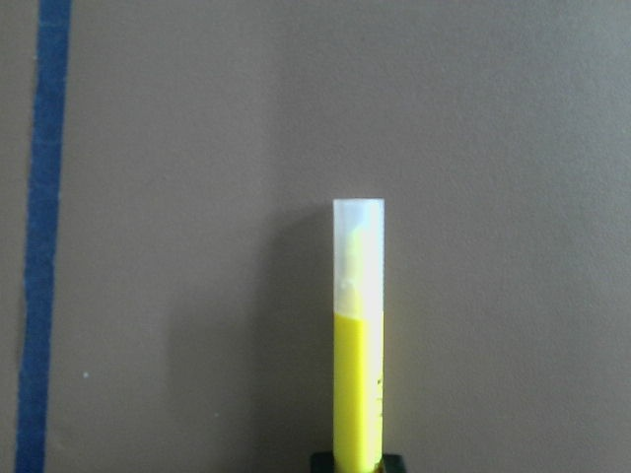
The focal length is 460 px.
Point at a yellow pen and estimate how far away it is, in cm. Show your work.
Pixel: (358, 217)
Edges: (334, 336), (382, 336)
Size in the image = 382 - 334 = 48 px
Physical size ~ 1.3 cm
Distance = focal length * physical size / size in the image = 460 * 1.3 / 48 = 12.5 cm
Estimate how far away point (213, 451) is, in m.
0.154
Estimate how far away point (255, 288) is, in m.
0.150
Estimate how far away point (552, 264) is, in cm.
15.1
